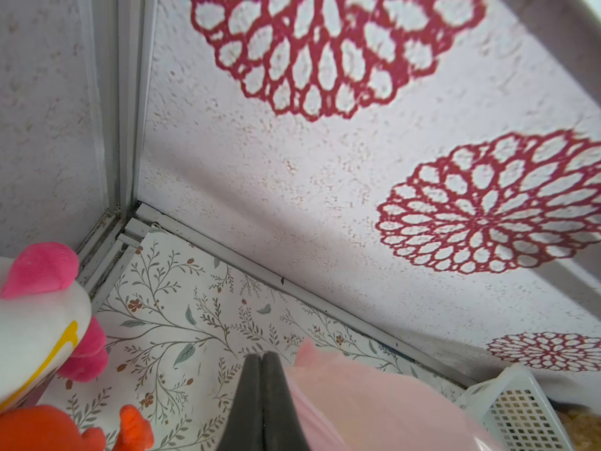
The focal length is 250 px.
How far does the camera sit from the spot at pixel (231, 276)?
15.2 inches
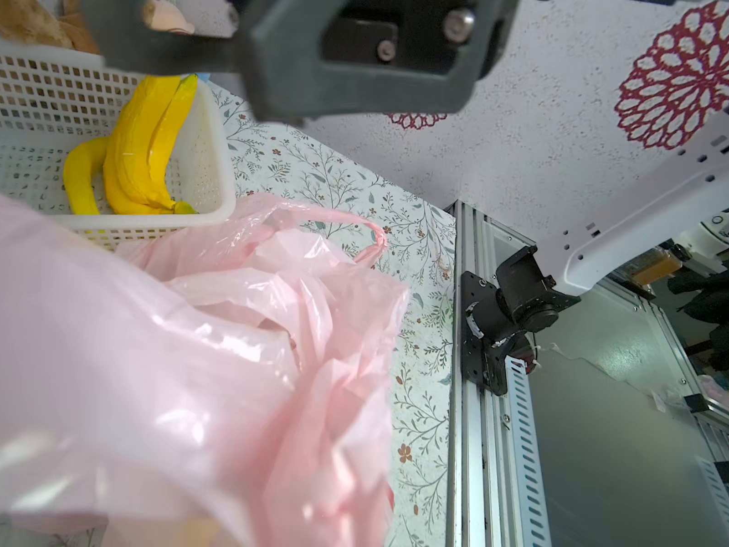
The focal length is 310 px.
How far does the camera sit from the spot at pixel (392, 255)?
20.8 inches
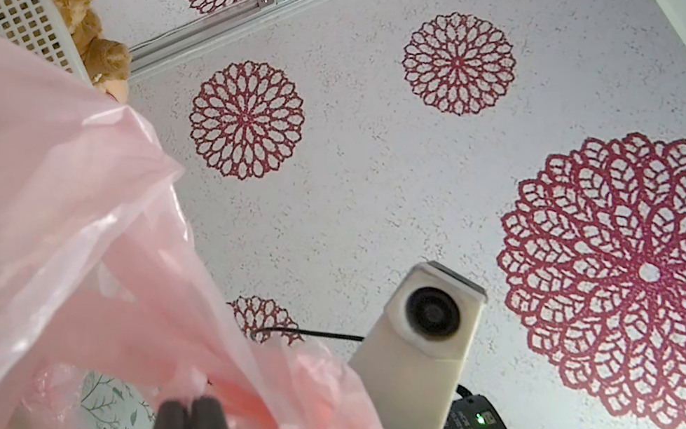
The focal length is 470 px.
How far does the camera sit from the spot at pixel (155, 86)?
32.5 inches
